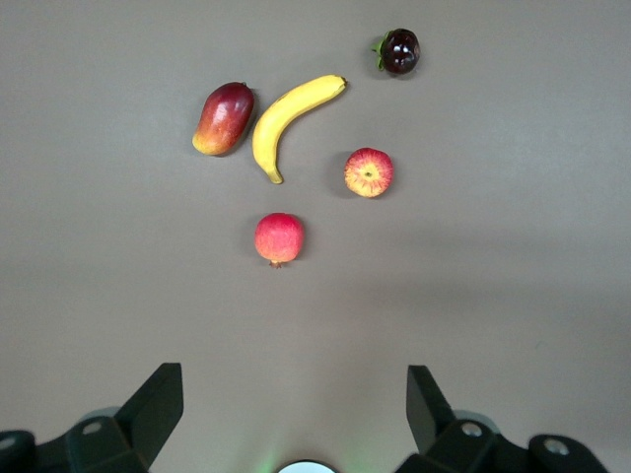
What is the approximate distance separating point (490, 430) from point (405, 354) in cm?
59.4

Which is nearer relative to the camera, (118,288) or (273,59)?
(273,59)

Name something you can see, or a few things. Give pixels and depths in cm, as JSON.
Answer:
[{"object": "apple", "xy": [369, 173], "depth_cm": 55.9}, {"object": "red-yellow mango", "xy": [224, 118], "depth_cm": 56.3}, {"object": "pomegranate", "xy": [278, 238], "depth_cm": 58.0}, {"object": "curved yellow banana", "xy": [287, 118], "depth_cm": 58.0}, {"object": "dark maroon fruit", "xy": [400, 51], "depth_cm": 54.2}]

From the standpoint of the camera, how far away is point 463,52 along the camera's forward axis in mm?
584

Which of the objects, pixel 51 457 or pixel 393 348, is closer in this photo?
pixel 51 457

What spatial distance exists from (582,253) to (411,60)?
421 millimetres

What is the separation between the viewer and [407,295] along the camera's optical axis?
652 millimetres

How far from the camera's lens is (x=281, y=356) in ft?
2.23

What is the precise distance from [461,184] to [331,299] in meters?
0.29

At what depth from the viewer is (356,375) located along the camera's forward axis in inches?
26.80

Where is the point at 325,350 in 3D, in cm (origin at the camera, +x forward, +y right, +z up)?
(67.5, 1.3, -19.4)

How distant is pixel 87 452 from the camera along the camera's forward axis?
0.309 feet

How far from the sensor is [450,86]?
0.59 meters

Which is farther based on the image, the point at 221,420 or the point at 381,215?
the point at 221,420

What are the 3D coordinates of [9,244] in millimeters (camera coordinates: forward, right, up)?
(665, -543, -7)

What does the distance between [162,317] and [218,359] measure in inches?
4.90

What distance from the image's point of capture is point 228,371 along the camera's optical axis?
0.69 metres

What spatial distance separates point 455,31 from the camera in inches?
22.83
